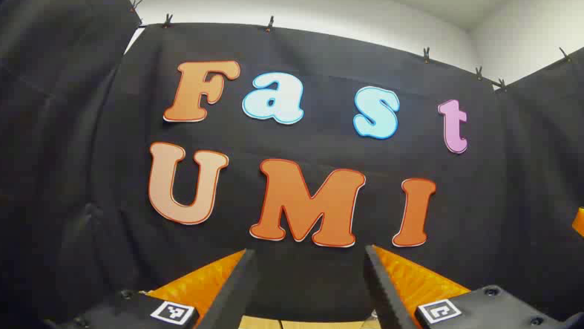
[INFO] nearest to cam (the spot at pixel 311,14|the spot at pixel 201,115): The spot at pixel 201,115.
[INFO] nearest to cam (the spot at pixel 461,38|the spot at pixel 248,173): The spot at pixel 248,173.
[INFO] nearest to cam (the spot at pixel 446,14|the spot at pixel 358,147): The spot at pixel 358,147.
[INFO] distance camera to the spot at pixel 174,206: 33.7 in.
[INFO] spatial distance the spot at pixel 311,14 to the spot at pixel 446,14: 76.2 in.
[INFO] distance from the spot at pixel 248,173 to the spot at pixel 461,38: 132.2 in.
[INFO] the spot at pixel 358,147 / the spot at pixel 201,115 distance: 27.4 in.
